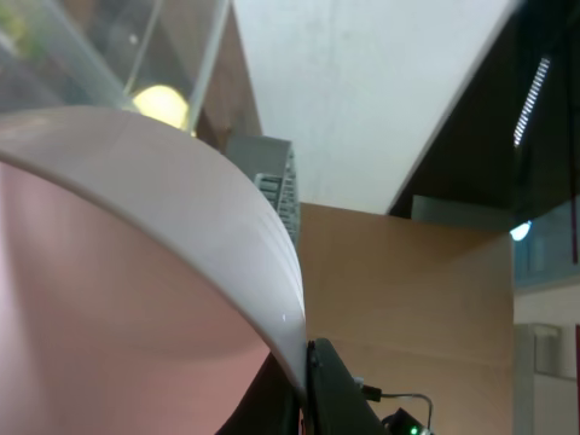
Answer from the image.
more distant: the surface at (402,392) or the surface at (541,353)	the surface at (541,353)
the surface at (417,251) distance from viewpoint	121 centimeters
point-to-point distance the surface at (541,353)–the surface at (459,219)	152 centimeters
range the surface at (330,224) to the surface at (351,306)	26 centimeters
estimated depth of the surface at (459,219)	123 centimeters
range to the surface at (410,204)	124 centimeters
the surface at (351,306) depth	117 centimeters
